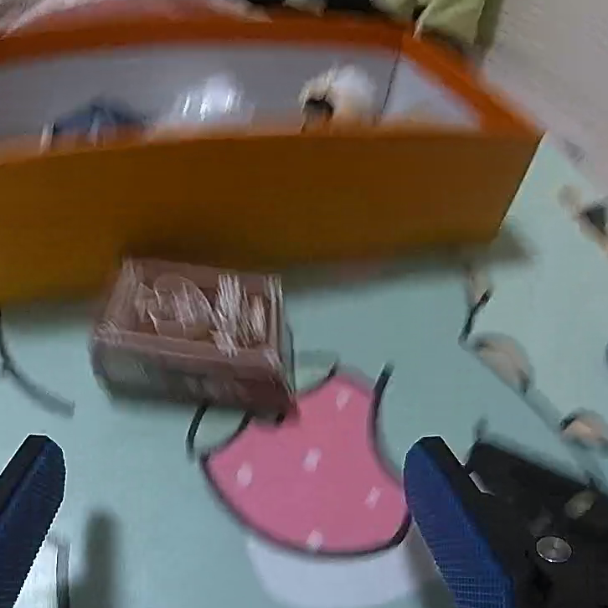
Q: What gripper opening do I need for the brown card box seen at (193, 333)? Reply in plain English.
A: Side to side, the width of the brown card box seen at (193, 333) is about 57mm.
Q: Can you estimate how far the orange box seen at (35, 224) is from the brown card box seen at (193, 333)? Reply in plain English.
A: The direct distance between the brown card box seen at (193, 333) and the orange box seen at (35, 224) works out to 60mm.
Q: For this image, determine the depth of the brown card box seen at (193, 333). Reply in plain English.
A: Relative to the camera, the brown card box seen at (193, 333) sits at a depth of 157mm.
